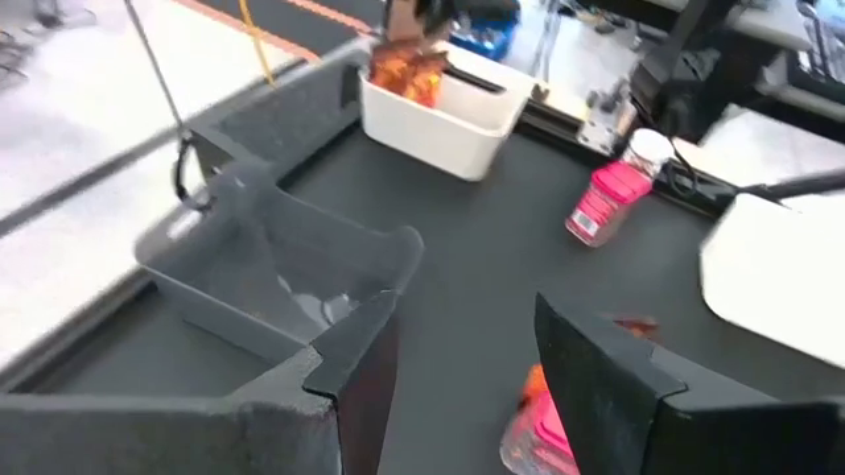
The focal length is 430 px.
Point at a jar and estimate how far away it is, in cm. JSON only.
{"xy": [621, 184], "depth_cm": 47.7}
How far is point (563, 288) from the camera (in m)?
0.474
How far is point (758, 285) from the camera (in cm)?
46.3
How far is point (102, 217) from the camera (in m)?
1.451
